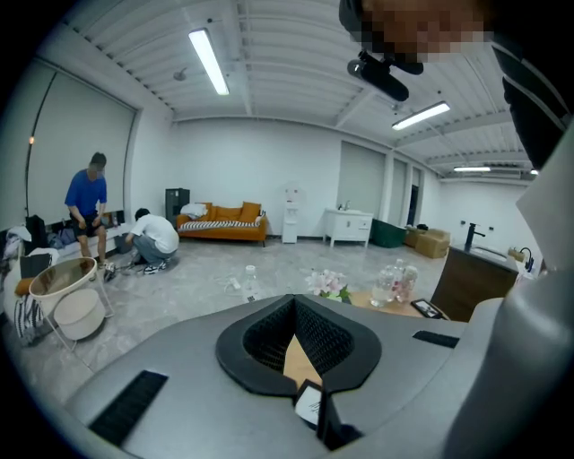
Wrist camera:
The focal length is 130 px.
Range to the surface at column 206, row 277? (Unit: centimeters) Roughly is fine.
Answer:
Close to 134 cm.
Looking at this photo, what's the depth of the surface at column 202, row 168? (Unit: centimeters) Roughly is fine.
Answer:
I'd say 252 cm.
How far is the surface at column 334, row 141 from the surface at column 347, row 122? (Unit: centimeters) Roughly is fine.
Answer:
About 55 cm.
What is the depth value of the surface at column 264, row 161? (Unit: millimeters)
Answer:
About 2702 mm from the camera.
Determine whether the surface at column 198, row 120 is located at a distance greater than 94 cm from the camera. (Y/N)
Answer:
Y
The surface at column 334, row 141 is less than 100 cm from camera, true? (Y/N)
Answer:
N
